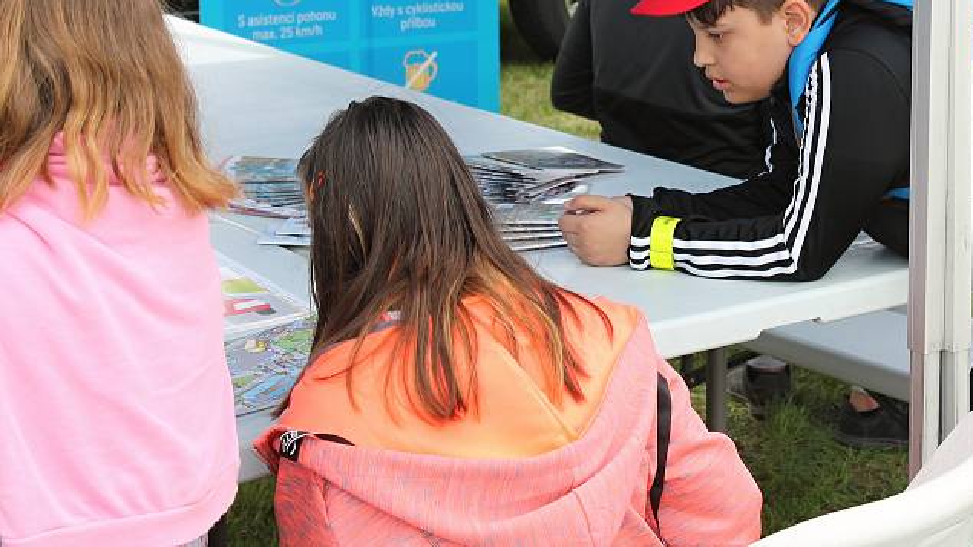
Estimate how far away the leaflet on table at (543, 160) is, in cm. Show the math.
Endpoints: (480, 155), (621, 165)
Real size ≈ 25.6 cm
Size in pixels = √((621 − 480)² + (165 − 155)²) = 141 px
Focal length ≈ 1670 px
Distance = focal length × real size / size in pixels = 1670 × 25.6 / 141 = 303.2 cm
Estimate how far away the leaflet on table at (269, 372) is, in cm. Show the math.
Endpoints: (310, 317), (237, 416)
Real size ≈ 15.1 cm
Size in pixels = √((310 − 237)² + (416 − 317)²) = 123 px
Distance = focal length × real size / size in pixels = 1670 × 15.1 / 123 = 205.0 cm
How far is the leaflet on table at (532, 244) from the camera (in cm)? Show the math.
Endpoints: (509, 246), (565, 241)
Real size ≈ 8.3 cm
Size in pixels = √((565 − 509)² + (246 − 241)²) = 56 px
Distance = focal length × real size / size in pixels = 1670 × 8.3 / 56 = 247.5 cm
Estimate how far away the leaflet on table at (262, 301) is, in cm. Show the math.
Endpoints: (224, 311), (307, 311)
Real size ≈ 11.3 cm
Size in pixels = 307 − 224 = 83 px
Distance = focal length × real size / size in pixels = 1670 × 11.3 / 83 = 227.4 cm
